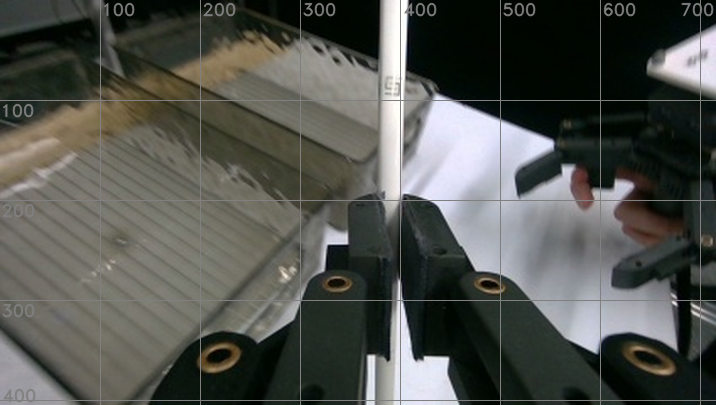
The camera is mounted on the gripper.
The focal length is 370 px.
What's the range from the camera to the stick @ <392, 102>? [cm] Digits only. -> 9.7
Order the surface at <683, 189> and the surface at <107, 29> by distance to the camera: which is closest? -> surface at <683, 189>
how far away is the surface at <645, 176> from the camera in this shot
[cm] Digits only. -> 25.3
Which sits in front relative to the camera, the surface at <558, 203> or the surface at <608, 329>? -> surface at <608, 329>
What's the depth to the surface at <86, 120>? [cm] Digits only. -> 32.5
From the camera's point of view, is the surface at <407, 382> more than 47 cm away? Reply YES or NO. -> NO
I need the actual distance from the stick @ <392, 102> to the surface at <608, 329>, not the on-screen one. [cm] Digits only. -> 29.0
